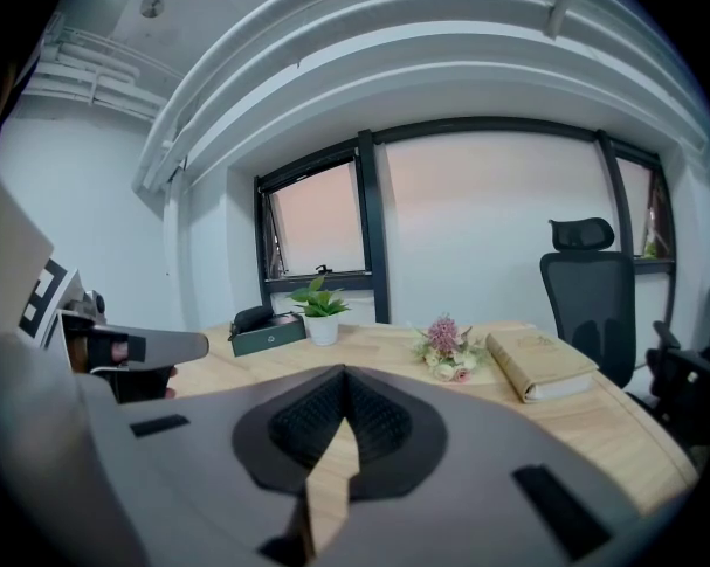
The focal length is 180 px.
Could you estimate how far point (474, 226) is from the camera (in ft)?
2.677

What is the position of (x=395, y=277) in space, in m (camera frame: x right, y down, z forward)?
(0.230, -0.033, 0.978)

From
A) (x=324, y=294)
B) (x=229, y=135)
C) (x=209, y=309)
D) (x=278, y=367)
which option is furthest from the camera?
(x=209, y=309)

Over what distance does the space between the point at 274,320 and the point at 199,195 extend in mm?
1477

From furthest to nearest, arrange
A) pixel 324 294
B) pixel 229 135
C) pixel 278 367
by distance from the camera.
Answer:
pixel 229 135
pixel 324 294
pixel 278 367

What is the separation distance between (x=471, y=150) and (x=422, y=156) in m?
0.291

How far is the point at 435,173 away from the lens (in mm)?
849

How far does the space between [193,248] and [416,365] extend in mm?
1847

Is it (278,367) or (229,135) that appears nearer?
(278,367)

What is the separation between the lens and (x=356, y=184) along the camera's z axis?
1.032 metres

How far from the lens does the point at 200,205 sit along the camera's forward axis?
1113 mm

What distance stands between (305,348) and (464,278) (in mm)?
844

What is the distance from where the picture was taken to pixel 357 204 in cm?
106.0

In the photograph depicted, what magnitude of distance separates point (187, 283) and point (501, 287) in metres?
2.364

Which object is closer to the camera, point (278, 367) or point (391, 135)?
point (278, 367)

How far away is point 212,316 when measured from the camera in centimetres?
116.6

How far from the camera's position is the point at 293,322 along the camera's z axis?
564 millimetres

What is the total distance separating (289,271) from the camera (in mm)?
1374

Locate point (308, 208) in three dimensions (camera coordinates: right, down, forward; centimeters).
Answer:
(-33.7, -54.4, 119.6)

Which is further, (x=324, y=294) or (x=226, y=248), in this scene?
(x=226, y=248)

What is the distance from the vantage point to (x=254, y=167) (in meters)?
1.037

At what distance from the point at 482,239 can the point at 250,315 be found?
1.104 metres

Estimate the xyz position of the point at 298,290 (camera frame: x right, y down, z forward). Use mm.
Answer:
(-171, 22, 521)
